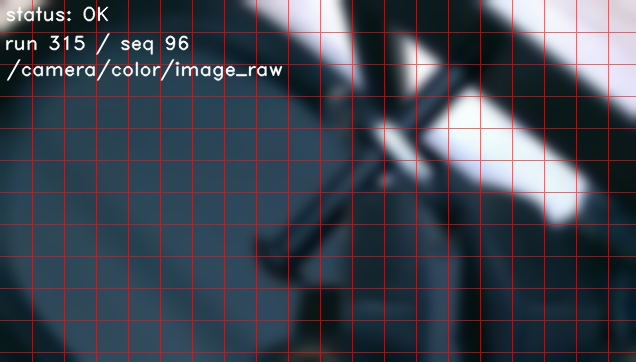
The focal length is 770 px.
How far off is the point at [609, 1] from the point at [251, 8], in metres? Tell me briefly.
~0.143 metres
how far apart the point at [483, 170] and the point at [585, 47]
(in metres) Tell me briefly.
Around 0.066 metres, point to point.
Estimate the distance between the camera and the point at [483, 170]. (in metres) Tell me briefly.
0.291 metres from the camera.
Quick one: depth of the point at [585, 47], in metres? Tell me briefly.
Around 0.300 metres.
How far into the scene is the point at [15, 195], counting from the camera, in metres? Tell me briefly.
About 0.313 metres from the camera.
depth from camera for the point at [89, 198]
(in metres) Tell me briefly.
I'd say 0.307 metres.
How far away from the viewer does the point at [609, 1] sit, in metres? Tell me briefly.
0.304 metres, roughly.
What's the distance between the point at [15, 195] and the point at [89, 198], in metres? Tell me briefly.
About 0.031 metres apart.
